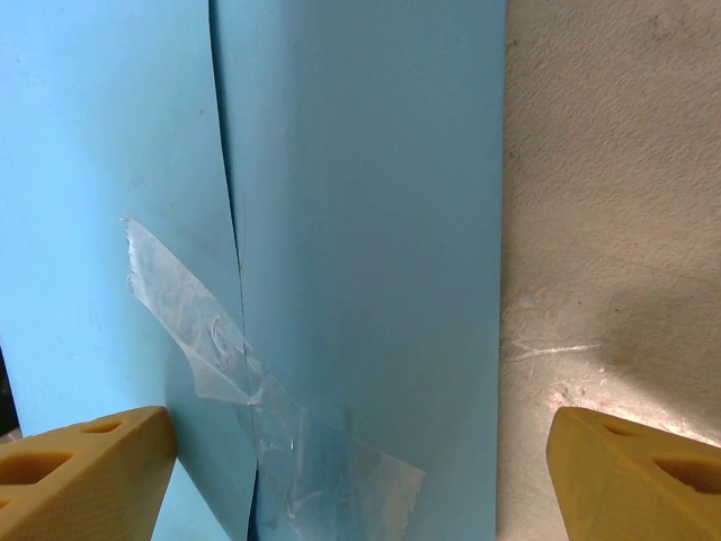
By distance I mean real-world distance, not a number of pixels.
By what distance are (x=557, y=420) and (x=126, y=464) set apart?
0.274 feet

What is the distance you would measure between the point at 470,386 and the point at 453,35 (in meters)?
0.083

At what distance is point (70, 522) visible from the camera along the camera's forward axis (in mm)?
64

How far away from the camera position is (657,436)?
7.7cm

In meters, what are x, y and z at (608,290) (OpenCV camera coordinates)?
(0.057, 0.005, 0.100)

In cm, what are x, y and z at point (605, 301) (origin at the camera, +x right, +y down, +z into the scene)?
(5.7, 0.8, 10.1)

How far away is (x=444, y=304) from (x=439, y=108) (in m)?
0.045

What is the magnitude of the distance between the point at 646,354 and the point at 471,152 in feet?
0.197

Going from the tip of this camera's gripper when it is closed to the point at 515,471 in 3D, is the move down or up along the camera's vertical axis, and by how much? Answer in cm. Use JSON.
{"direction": "down", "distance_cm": 2.4}

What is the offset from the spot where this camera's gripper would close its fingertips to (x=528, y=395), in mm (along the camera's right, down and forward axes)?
(45, 0, 24)

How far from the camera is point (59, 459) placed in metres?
0.072

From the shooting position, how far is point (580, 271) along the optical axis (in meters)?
0.103

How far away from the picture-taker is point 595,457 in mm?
77

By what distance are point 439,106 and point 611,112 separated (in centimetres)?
3.5

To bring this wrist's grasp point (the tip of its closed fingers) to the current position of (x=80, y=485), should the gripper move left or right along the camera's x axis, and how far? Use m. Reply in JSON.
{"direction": "left", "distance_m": 0.042}

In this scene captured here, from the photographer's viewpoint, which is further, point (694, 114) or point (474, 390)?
point (474, 390)

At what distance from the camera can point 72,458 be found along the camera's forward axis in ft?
0.233

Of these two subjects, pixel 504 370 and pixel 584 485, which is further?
pixel 504 370

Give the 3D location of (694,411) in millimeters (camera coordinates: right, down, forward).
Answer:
(73, 31, 96)

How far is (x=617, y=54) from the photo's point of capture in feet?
0.292

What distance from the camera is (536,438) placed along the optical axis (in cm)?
11.9

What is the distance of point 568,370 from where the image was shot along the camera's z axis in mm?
110

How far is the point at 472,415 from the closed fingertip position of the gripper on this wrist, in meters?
0.038

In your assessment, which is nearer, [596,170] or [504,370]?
[596,170]
